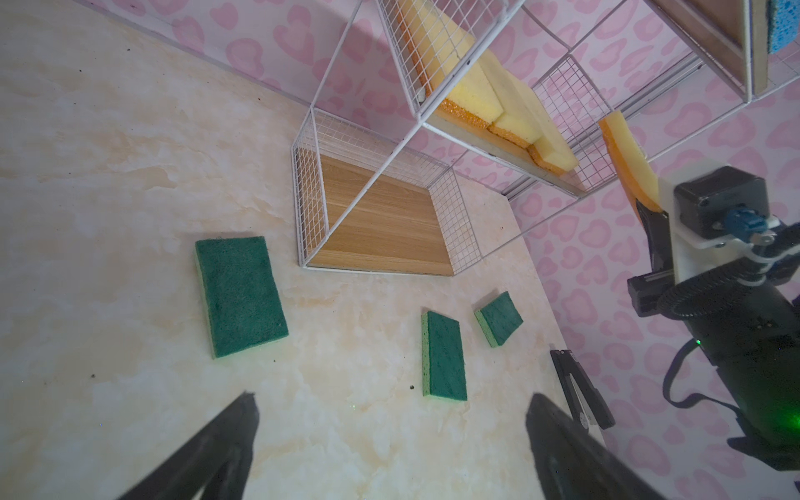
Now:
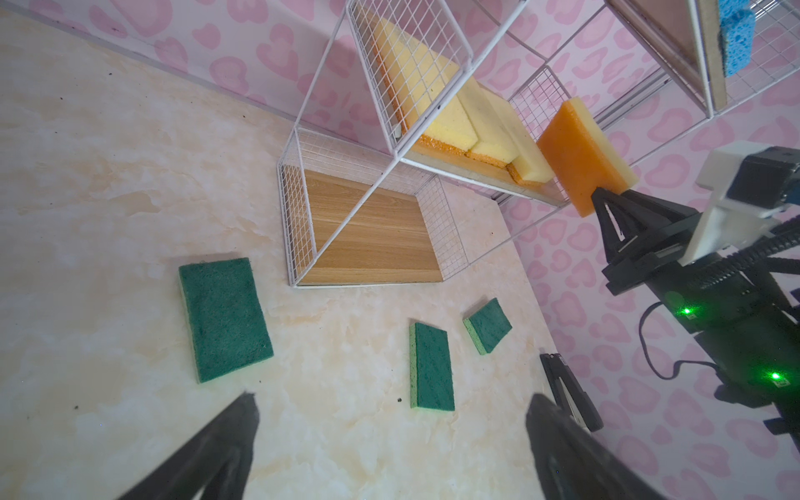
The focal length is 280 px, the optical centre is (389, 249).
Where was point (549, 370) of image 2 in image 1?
[559, 366]
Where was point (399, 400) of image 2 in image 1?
[411, 387]
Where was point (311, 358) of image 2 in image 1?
[325, 340]
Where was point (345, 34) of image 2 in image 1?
[363, 18]
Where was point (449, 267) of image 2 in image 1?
[461, 261]
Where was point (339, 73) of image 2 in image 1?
[355, 58]
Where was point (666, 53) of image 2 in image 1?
[700, 34]
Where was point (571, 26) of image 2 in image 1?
[591, 15]
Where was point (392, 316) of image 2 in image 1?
[405, 303]
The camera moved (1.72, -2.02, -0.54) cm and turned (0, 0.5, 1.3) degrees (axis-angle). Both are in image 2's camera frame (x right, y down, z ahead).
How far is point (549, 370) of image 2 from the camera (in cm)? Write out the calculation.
Same point in image 1: (559, 366)
Lens distortion: small, but non-square pixels can throw off triangulation
Depth by eye ≈ 63.7 cm
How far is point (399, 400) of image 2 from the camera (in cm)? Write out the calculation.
Same point in image 1: (411, 387)
Lens distortion: small, but non-square pixels can throw off triangulation
Depth by eye ≈ 39.5 cm
